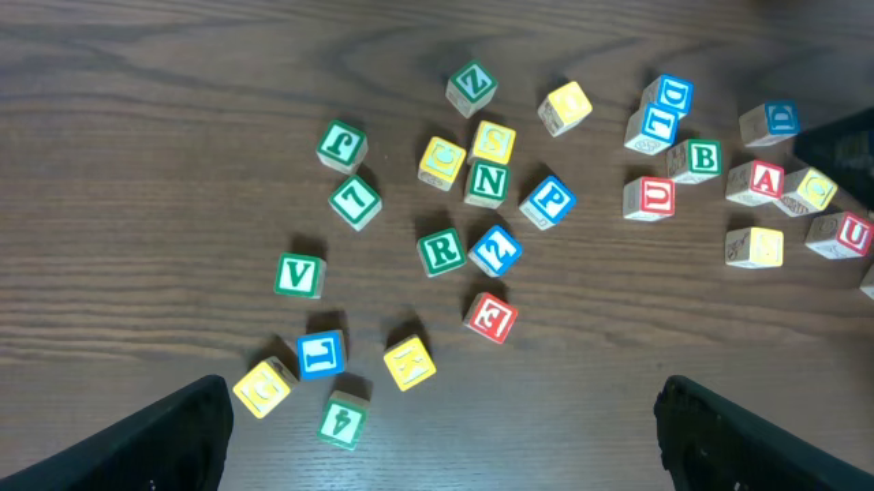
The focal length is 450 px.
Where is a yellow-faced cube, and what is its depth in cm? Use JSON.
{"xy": [496, 137], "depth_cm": 35.9}
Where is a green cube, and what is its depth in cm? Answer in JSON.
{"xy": [441, 251], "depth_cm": 34.3}
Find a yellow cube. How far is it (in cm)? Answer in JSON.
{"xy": [407, 360], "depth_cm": 33.0}
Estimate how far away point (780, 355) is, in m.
0.392
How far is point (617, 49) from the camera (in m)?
0.415
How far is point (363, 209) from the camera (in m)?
0.341
